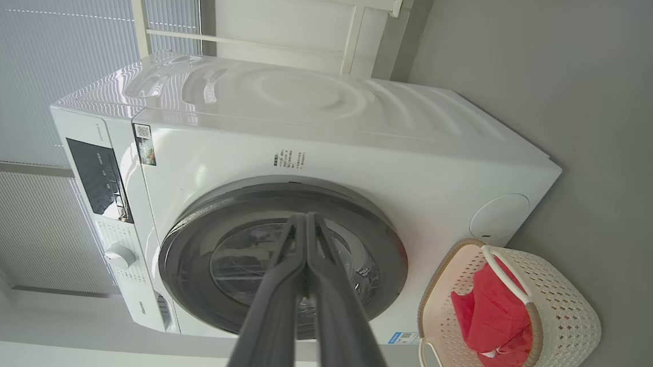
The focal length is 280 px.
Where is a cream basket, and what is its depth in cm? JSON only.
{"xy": [564, 319], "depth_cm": 34.6}
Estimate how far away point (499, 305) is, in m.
0.442
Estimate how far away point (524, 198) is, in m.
0.448
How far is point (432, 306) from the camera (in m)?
0.592
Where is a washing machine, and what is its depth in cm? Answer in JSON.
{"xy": [217, 144], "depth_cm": 41.6}
